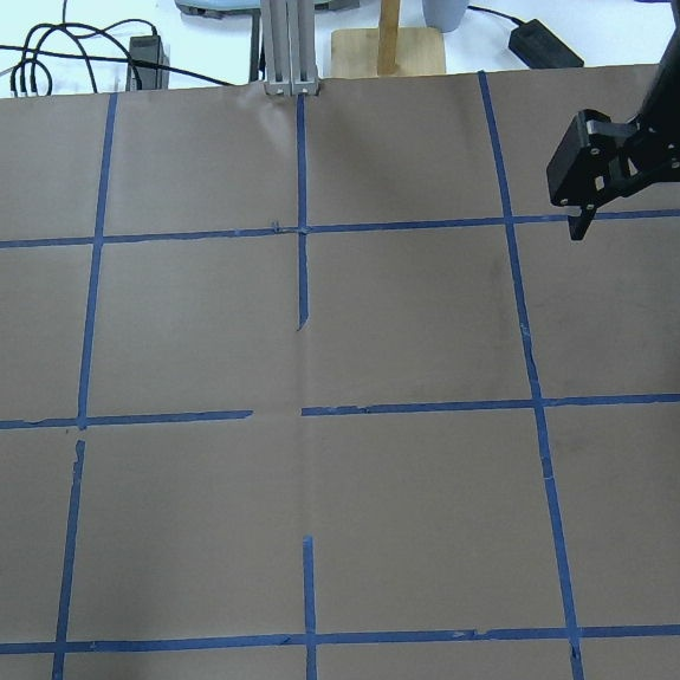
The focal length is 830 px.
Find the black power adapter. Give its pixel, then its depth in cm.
(531, 41), 116.2 cm
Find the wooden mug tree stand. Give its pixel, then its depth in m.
(392, 49), 1.149 m
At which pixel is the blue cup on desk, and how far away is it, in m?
(445, 15), 1.177 m
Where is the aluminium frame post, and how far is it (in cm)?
(289, 26), 97.2 cm
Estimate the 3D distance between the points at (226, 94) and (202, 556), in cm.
62.2
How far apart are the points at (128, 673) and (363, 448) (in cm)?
32.2
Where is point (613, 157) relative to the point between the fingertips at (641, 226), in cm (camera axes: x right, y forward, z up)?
-4.2, -5.7, 2.9
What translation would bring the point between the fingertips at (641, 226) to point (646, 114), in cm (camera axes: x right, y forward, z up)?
-4.5, -11.0, 3.7
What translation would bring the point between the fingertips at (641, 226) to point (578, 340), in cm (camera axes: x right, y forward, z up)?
7.2, 32.8, -4.5
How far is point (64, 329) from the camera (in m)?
0.943
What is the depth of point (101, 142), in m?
1.053
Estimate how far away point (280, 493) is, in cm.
84.7
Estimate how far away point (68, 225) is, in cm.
100.4
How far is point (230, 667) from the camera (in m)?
0.777
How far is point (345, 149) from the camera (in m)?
1.035
